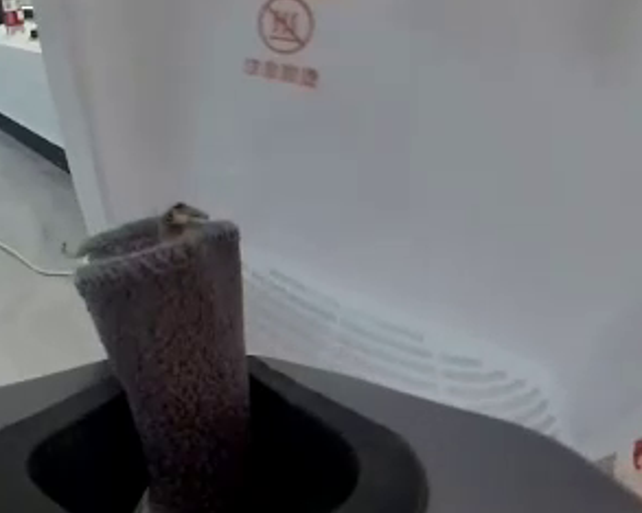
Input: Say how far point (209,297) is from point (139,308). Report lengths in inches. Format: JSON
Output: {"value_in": 0.6}
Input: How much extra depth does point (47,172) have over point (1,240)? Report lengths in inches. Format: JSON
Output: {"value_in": 7.4}
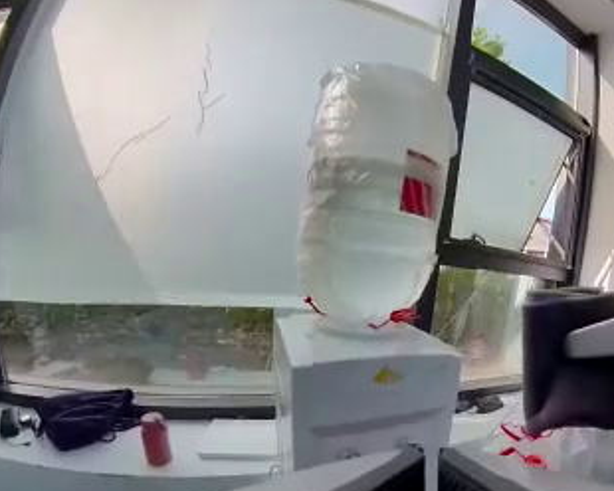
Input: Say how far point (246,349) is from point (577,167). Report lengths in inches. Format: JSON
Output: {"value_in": 73.4}
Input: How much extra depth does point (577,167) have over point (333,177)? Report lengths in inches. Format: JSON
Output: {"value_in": 27.8}
